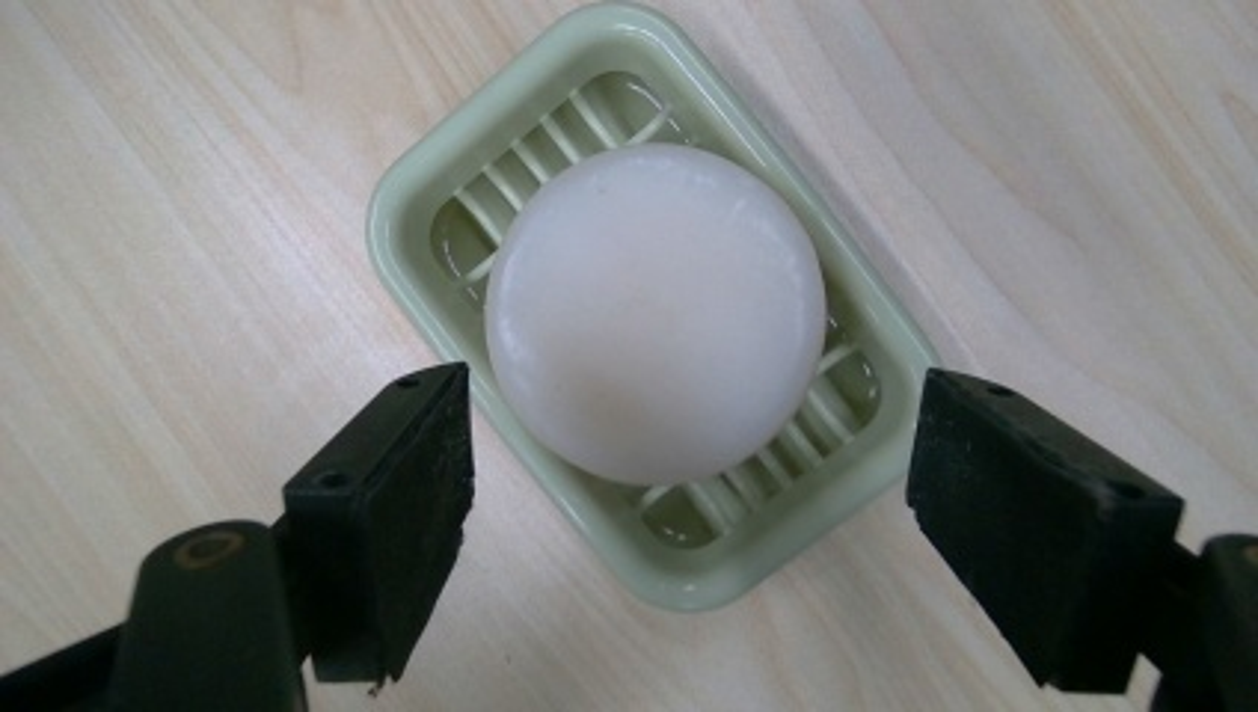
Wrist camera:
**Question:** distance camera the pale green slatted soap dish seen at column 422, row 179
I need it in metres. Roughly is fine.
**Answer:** ~0.14 metres

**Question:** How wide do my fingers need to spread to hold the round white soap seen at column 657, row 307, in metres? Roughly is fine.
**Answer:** ~0.06 metres

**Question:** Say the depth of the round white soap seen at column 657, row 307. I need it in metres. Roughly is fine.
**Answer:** ~0.11 metres

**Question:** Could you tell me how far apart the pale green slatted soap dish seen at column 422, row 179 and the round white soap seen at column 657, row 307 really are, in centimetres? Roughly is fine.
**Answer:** ~6 centimetres

